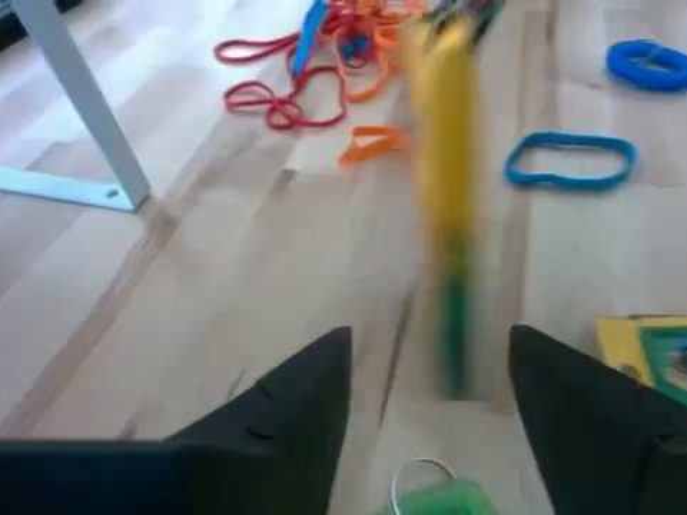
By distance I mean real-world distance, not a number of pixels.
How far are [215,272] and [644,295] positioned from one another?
182 mm

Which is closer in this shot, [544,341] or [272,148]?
[544,341]

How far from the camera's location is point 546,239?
0.661ft

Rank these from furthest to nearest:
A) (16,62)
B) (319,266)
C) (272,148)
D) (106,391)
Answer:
(16,62), (272,148), (319,266), (106,391)

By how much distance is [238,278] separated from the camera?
20.8 cm

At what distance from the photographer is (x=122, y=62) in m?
0.360

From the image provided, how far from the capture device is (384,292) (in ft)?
0.635

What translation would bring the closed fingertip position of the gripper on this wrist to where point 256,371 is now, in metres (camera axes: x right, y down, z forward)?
(-0.054, 0.023, 0.070)

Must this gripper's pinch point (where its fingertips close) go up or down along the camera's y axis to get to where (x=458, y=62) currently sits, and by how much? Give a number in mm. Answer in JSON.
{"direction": "up", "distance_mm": 57}

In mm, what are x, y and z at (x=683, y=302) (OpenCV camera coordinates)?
(137, 18, 172)

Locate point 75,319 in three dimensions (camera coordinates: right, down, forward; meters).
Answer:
(-0.111, 0.026, 0.204)

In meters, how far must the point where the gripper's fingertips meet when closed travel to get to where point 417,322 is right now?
0.075

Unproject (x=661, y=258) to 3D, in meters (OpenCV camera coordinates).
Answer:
(0.138, 0.000, 0.187)

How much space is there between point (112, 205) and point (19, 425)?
11.3cm

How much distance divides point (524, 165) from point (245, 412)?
0.704 feet

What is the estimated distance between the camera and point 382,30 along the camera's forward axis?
32.1 centimetres

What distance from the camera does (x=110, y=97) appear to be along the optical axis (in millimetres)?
325

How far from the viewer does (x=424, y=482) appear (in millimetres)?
143

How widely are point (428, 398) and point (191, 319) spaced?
10.2 cm

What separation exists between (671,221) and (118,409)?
0.245 meters

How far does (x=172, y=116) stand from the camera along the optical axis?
0.989 ft

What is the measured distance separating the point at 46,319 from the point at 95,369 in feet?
0.126

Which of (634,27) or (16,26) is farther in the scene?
(16,26)

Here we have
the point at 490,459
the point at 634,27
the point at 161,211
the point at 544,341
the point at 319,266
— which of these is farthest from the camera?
the point at 634,27

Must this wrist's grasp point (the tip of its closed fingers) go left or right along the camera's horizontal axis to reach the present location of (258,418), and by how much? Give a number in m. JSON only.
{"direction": "left", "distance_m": 0.033}

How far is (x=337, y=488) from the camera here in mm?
146

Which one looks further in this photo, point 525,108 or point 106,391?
point 525,108
